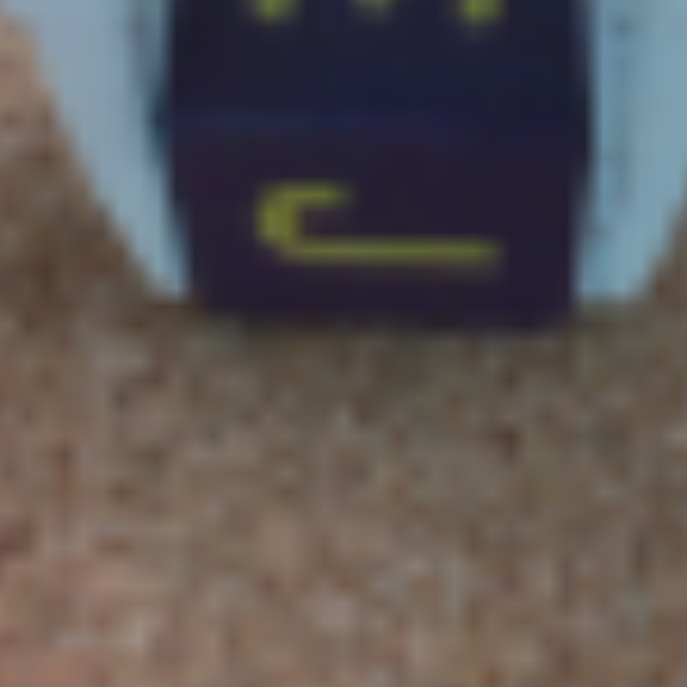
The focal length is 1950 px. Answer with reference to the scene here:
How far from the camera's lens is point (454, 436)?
18.4 centimetres

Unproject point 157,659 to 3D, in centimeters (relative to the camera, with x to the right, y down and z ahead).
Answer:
(-1.6, 2.8, 17.7)

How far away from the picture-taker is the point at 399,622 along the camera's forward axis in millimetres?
176

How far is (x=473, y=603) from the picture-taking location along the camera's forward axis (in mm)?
176

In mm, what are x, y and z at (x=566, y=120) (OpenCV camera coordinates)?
(19, -19, 163)

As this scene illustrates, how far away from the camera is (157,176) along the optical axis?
0.175 meters

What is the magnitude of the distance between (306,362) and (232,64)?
34 millimetres

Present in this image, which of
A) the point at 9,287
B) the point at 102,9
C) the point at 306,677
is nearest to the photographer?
the point at 102,9

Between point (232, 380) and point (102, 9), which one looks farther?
point (232, 380)

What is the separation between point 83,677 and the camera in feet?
0.579

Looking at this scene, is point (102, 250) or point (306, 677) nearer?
point (306, 677)

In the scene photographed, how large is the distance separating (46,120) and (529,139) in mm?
62

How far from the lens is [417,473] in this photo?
18.3 cm

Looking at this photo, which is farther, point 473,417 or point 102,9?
point 473,417

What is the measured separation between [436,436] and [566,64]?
39mm

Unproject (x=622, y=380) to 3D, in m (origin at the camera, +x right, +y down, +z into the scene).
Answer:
(0.026, 0.004, 0.185)

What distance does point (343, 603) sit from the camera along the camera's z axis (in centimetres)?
17.7

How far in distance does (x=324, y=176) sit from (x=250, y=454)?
0.029 meters

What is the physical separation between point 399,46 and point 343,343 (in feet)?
0.112

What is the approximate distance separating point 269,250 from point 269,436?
17mm

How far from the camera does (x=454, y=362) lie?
0.187 m

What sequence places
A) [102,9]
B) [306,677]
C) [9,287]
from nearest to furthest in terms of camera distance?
[102,9], [306,677], [9,287]

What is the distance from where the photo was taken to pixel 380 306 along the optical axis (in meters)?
0.185
